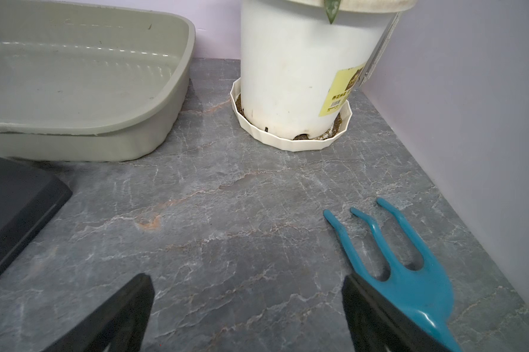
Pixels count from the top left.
Q1. From the wrist cam's point of view, where is the garden fork relative to the gripper's aim, horizontally and vertically?
[A] 5.1 in to the right, then 2.1 in down
[B] 5.1 in to the left, then 2.1 in down
[C] 5.1 in to the left, then 2.1 in up
[D] 5.1 in to the right, then 2.1 in up
A1. A

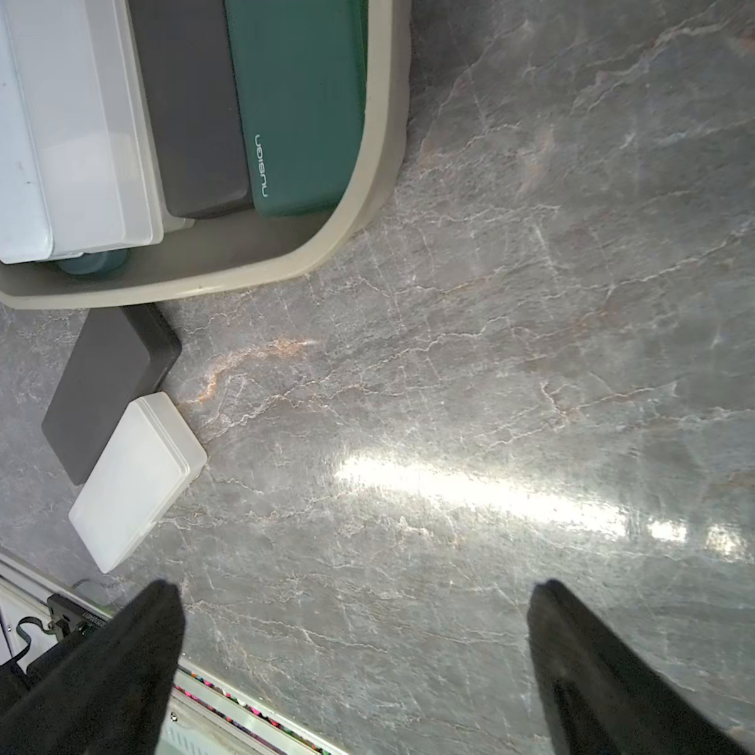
Q2. From the wrist cam's point of view, where is the teal case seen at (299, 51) relative to the gripper's aim, horizontally and vertically?
[A] 0.9 in to the right, then 4.8 in down
[B] 0.9 in to the right, then 4.8 in up
[C] 0.9 in to the left, then 4.8 in down
[D] 0.9 in to the left, then 4.8 in up
A2. D

